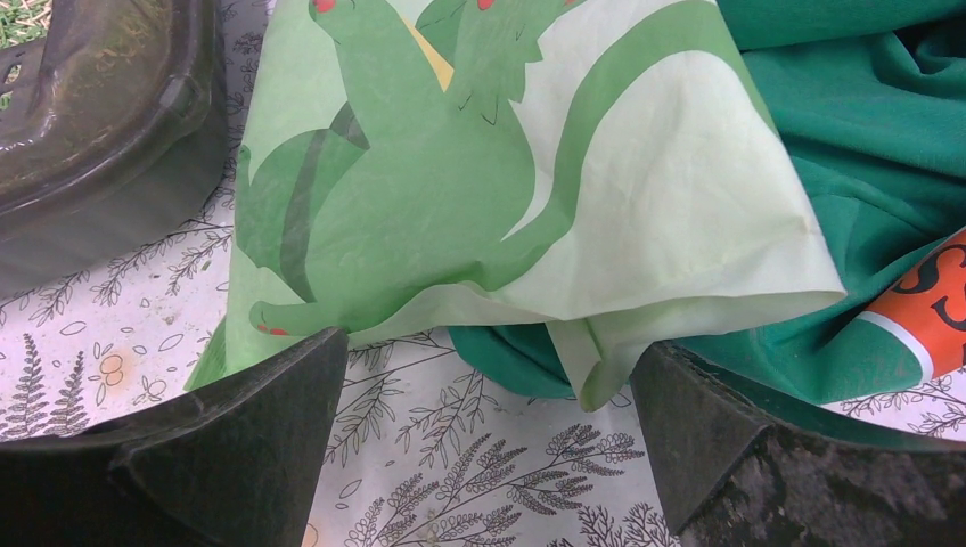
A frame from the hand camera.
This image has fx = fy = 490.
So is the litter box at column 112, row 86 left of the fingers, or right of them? Left.
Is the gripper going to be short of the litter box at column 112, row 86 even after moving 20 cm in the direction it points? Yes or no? No.
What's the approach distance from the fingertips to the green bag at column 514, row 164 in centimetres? 3.4 cm.
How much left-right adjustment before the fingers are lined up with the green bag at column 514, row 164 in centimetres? Right: 0.8 cm.
